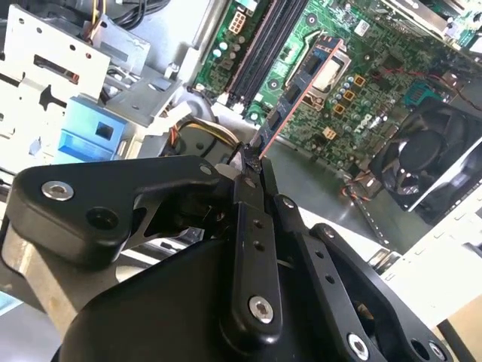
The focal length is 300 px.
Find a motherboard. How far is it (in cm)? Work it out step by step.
Pixel: (392, 64)
Opposite edges: (196, 87), (459, 87)
Size in the image = 459 − 196 = 263 px
Actual size ≈ 28.2 cm
Depth = focal length × actual size / size in the image = 300 × 28.2 / 263 = 32.2 cm
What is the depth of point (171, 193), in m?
0.097
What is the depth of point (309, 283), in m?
0.079
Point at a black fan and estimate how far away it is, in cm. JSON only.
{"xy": [427, 157], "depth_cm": 26.7}
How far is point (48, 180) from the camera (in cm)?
7.2
